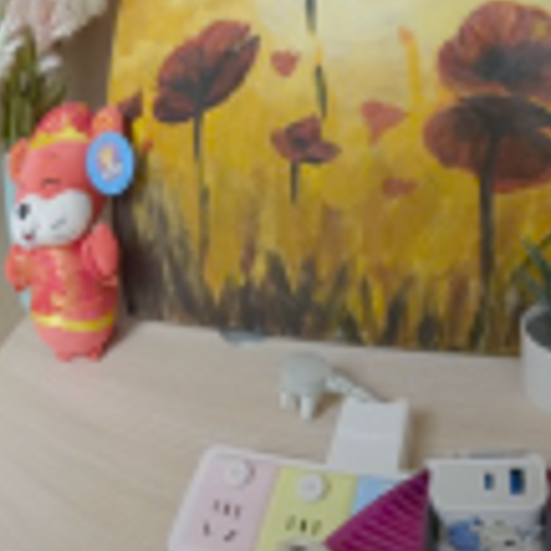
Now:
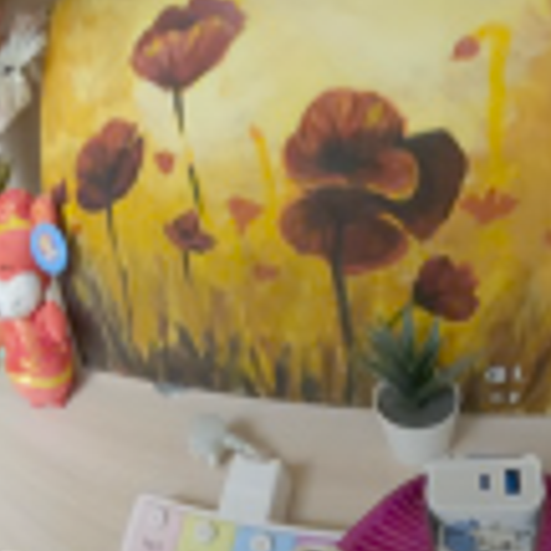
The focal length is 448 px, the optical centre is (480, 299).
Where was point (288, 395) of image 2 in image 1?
[399, 339]
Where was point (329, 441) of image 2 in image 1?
[450, 388]
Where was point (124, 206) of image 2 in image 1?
[221, 114]
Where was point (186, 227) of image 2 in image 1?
[301, 134]
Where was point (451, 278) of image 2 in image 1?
out of view
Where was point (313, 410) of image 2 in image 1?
[428, 358]
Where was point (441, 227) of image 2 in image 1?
out of view
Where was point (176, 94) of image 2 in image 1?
out of view
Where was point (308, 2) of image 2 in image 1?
out of view
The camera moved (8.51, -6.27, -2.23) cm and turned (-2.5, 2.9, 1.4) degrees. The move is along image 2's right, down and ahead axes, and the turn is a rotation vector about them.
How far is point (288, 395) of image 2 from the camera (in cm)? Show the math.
Match in image 1: (399, 339)
Lens distortion: too large to triangulate
Depth by eye ≈ 34.2 cm
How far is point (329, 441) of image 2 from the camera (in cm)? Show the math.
Match in image 1: (450, 388)
Lens distortion: too large to triangulate
Depth by eye ≈ 32.6 cm
